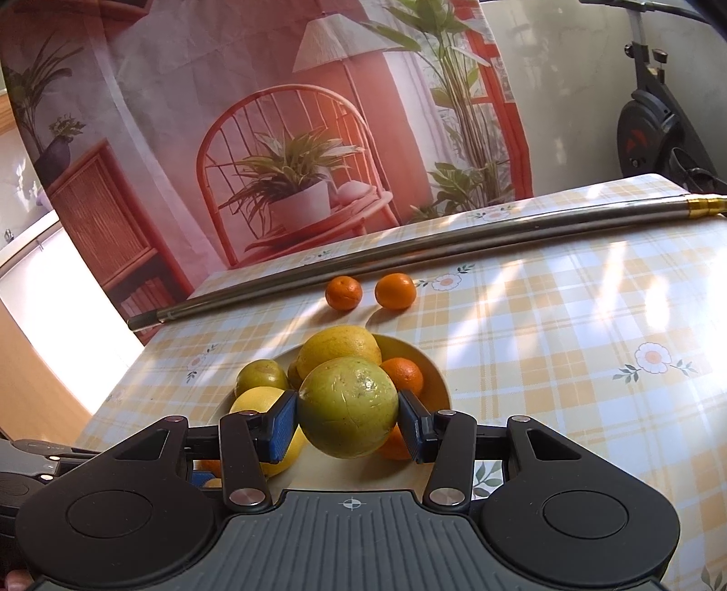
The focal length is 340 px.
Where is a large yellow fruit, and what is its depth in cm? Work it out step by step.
Position in the image: (336, 341)
Endpoints: (297, 357), (375, 341)
Apparent size = √((375 - 297)² + (357 - 341)²) = 80 px
Physical size ≈ 6.1 cm
Distance from the camera = focal length × physical size / apparent size = 340 × 6.1 / 80 = 25.9 cm
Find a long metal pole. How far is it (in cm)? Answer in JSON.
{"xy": [554, 224], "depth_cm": 30.7}
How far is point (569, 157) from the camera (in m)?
1.073
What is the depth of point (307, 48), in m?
0.567
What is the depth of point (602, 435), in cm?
14.9
